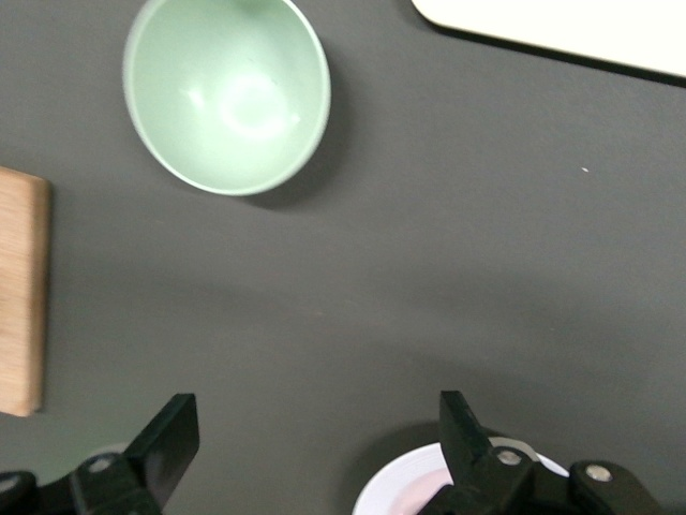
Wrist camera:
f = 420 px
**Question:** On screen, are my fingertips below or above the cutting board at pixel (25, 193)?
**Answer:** below

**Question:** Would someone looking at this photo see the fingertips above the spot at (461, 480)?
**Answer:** yes

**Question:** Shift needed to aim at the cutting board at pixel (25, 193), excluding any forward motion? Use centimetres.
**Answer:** 25.7 cm to the left, 10.3 cm up

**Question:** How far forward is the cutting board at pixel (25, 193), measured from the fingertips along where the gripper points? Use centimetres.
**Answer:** ~18.8 cm

